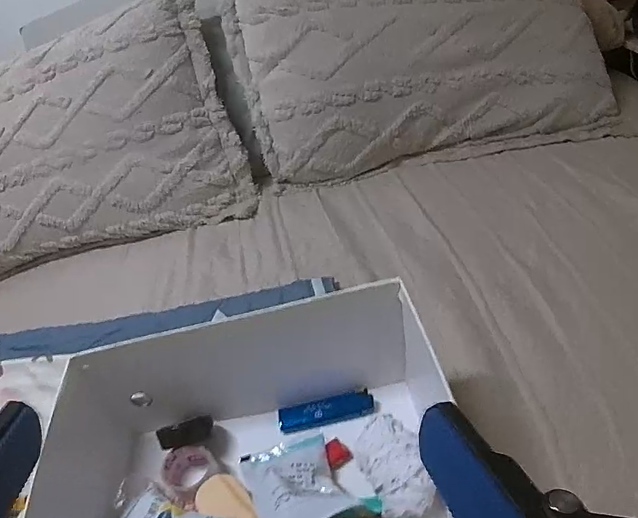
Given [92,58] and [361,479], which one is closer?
[361,479]

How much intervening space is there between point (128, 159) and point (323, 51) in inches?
13.37

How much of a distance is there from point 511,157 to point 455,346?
1.291 feet

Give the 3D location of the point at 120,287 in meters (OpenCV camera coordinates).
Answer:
(-0.278, 0.039, 0.589)

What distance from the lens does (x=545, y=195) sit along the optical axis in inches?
22.21

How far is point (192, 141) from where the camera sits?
655 millimetres

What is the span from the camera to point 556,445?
11.94 inches

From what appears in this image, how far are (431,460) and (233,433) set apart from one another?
0.945 ft

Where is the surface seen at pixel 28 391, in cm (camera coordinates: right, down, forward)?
(-30.5, 14.3, 39.0)

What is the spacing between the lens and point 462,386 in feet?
1.217

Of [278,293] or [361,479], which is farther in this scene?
[278,293]

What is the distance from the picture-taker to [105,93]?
1.959 ft

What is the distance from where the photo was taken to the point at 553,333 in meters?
0.391

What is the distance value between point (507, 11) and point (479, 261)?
1.526 feet

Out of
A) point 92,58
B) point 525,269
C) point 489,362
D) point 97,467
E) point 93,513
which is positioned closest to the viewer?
point 93,513

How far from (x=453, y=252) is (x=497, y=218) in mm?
92

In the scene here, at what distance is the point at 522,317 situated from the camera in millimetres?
415

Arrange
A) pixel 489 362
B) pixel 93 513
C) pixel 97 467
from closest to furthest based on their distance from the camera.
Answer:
pixel 93 513 → pixel 97 467 → pixel 489 362

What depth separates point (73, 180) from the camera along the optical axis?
625 mm

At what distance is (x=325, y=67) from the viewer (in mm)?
617

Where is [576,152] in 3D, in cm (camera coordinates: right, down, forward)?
(43.0, -17.2, 63.5)

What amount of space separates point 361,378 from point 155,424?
0.615 ft

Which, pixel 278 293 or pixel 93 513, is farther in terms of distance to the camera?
pixel 278 293
